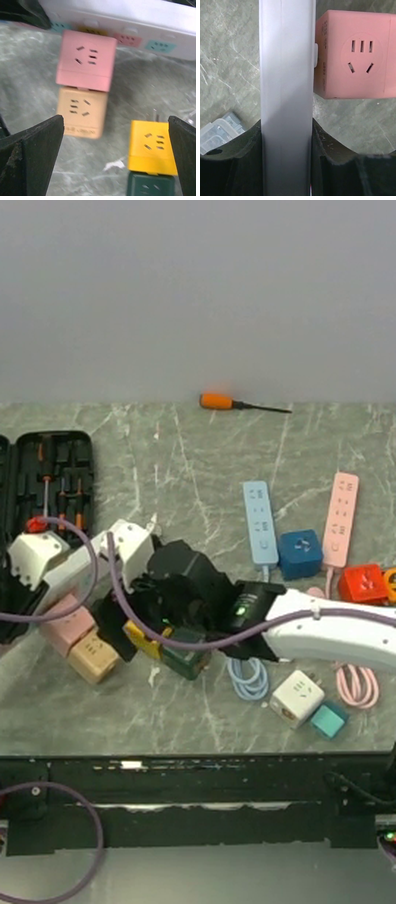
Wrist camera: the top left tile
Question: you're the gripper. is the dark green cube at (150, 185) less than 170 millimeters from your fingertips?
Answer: Yes

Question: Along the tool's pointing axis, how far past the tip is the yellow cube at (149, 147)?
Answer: 0.8 centimeters

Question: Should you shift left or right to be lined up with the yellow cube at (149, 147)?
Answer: Right

